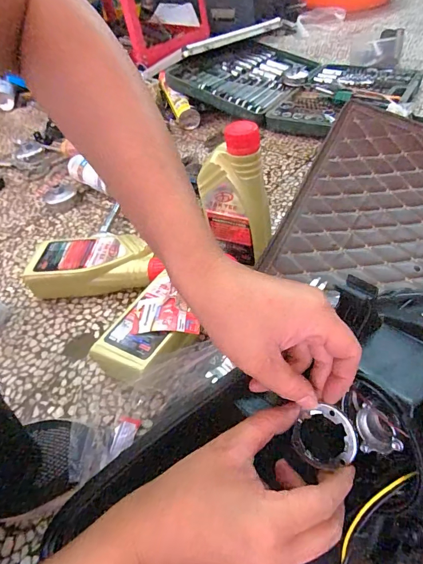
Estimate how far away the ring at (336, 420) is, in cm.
28.4
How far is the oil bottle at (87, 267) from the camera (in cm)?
65.9
